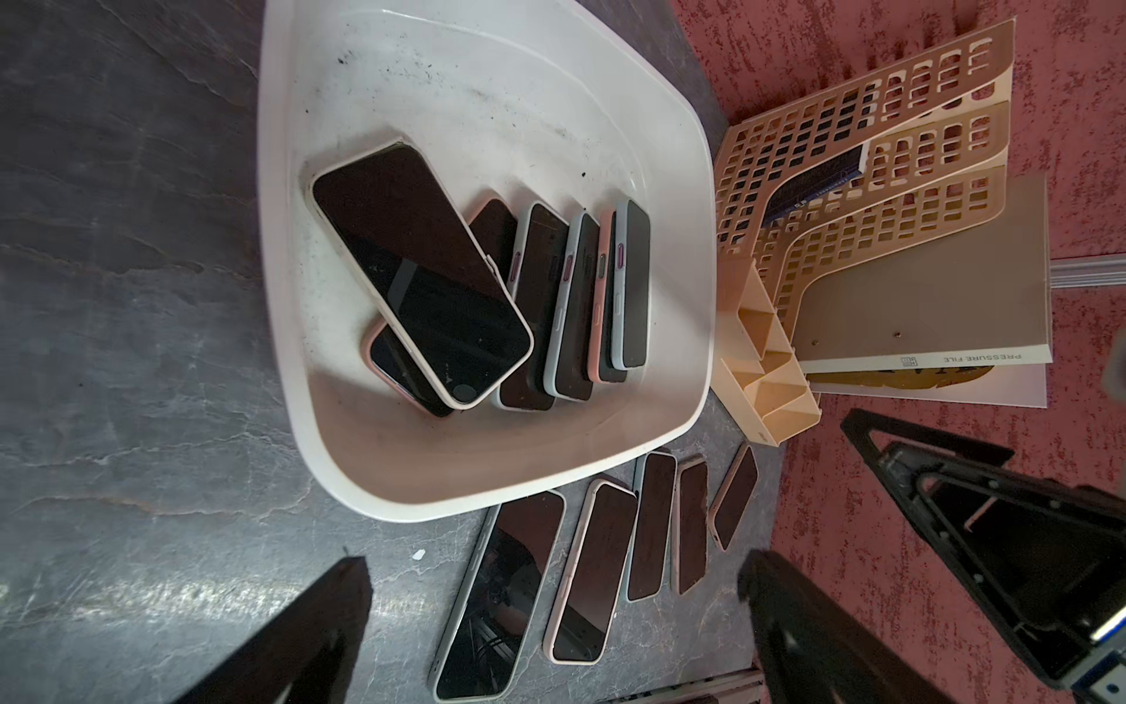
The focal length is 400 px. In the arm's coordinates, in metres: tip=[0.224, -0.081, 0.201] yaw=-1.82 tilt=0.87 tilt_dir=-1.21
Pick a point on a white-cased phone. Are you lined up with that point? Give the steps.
White-cased phone: pixel (420, 275)
Spot straight below the gripper: (335, 438)
Offset right in the image ≈ 0.039 m
Offset up in the image ≈ 0.089 m
Image right, in the arm's axes = (cos(yaw), sin(yaw)) = (cos(-1.82), sin(-1.82)) = (-0.247, -0.969)
Image up, in the arm's axes = (-sin(yaw), cos(yaw)) = (0.969, -0.247)
Move = offset right × image right + offset up × image up = 0.039 × (-0.247, -0.969) + 0.089 × (0.969, -0.247) = (0.077, -0.060) m
Target = tip + move = (0.224, -0.081) + (0.077, -0.060) = (0.301, -0.141) m
Length of the move = √(0.077² + (-0.060)²) = 0.098 m
Lined up (within 0.02 m)? 0.098 ≥ 0.02, so no
